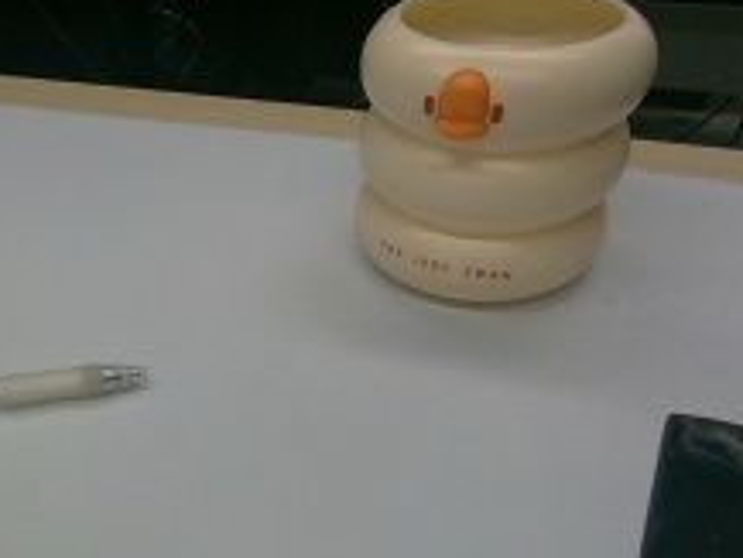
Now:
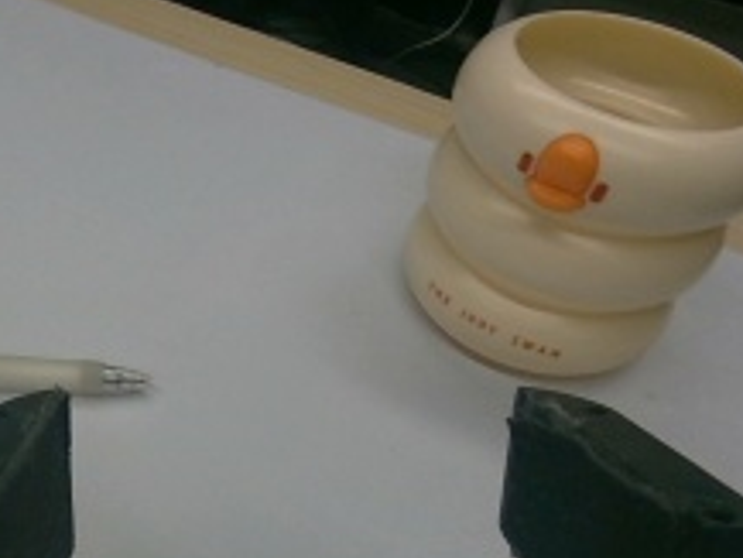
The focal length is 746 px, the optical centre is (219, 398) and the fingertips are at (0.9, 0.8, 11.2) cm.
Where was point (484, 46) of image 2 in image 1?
[376, 28]
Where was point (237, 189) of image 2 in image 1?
[199, 212]
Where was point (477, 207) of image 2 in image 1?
[404, 161]
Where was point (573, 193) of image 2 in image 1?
[476, 120]
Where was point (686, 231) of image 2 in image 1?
[590, 134]
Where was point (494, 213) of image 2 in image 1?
[420, 163]
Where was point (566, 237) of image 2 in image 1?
[485, 165]
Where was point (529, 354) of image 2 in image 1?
[483, 282]
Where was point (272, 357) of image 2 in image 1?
[252, 335]
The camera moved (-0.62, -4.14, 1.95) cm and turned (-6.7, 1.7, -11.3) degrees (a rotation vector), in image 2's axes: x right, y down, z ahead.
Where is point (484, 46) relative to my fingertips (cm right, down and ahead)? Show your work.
Same point in image 1: (376, 28)
Lens distortion: small
Corrected for the turn = (376, 28) rotated by (6.7, -1.7, 11.3) degrees = (445, -45)
Disparity in y = -45 - 46 = -91 px
Pixels from centre = -45 - 398 = -443 px
Depth = (focal length * move down - pixels from centre * move ahead) / disparity = (746 * (-4.14) - (-443) * 1.95) / (-91) = (-3088.44 - (-863.85)) / (-91) = -2224.59 / (-91) = 24.4 cm
Right of the camera ≈ 8.8 cm
Down from the camera ≈ -11.7 cm
From the fingertips = (right, down, depth) - fingertips = (8.8, -11.7, 24.4) - (0.9, 0.8, 11.2) = (7.9, -12.5, 13.2) cm
Is that point where the fingertips would close? no
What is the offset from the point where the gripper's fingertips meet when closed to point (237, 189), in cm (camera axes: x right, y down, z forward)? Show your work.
Same point in image 1: (199, 212)
Lens distortion: small
Corrected for the turn = (199, 212) rotated by (6.7, -1.7, 11.3) degrees = (223, 114)
Disparity in y = 114 - 189 = -75 px
Pixels from centre = 114 - 398 = -284 px
Depth = (focal length * move down - pixels from centre * move ahead) / disparity = (746 * (-4.14) - (-284) * 1.95) / (-75) = (-3088.44 - (-553.8)) / (-75) = -2534.64 / (-75) = 33.8 cm
Right of the camera = (x - centre x) * depth / focal length = (237 - 219) * 33.8 / 746 = 0.8 cm
Down from the camera = (y - centre y) * depth / focal length = (189 - 398) * 33.8 / 746 = -9.5 cm
From the fingertips = (right, down, depth) - fingertips = (0.8, -9.5, 33.8) - (0.9, 0.8, 11.2) = (-0.1, -10.3, 22.6) cm
Is that point where the fingertips would close? no
